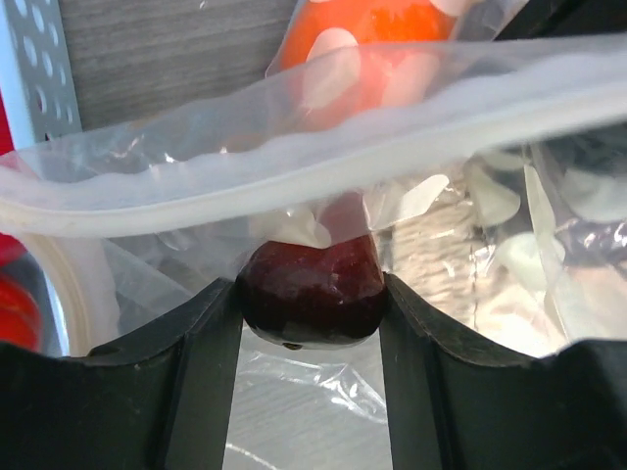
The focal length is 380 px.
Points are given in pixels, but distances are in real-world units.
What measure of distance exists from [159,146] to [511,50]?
15.4cm

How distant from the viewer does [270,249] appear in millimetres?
137

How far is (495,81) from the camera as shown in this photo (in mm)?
131

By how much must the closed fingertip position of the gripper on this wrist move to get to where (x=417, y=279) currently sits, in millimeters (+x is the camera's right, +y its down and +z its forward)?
(58, 6, 57)

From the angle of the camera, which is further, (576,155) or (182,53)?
(182,53)

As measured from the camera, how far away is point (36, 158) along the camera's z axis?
10.5 cm

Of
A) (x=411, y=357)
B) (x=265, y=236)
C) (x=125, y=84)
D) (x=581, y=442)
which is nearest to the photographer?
(x=581, y=442)

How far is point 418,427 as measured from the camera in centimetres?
8.5

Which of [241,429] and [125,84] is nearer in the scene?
[125,84]

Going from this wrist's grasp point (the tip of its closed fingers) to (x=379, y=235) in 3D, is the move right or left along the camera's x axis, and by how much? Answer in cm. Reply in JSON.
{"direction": "right", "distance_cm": 3.6}

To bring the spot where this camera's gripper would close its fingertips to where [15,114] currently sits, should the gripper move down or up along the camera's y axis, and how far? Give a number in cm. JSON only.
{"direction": "up", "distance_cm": 4.9}

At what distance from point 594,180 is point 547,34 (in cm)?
6.5

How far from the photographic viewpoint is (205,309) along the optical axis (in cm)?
10.2

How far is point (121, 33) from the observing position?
0.175m

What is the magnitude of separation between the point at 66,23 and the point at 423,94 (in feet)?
0.521

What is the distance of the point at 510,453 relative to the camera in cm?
5.3

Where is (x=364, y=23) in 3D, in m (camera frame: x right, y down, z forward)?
(0.017, -0.072, 0.128)

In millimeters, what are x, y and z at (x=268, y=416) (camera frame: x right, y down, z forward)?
(-27, 108, 229)

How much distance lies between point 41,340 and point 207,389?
0.355 ft

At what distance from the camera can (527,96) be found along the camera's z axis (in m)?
0.124

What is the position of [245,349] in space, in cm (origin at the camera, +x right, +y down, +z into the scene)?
(-3.9, 6.4, 21.8)

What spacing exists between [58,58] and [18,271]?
0.098 metres

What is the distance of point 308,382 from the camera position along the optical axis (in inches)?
9.11

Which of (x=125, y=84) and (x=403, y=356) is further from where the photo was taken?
(x=125, y=84)

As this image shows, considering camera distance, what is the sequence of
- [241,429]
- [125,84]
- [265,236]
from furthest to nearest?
[241,429], [125,84], [265,236]

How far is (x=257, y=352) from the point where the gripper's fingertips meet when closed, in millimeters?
91
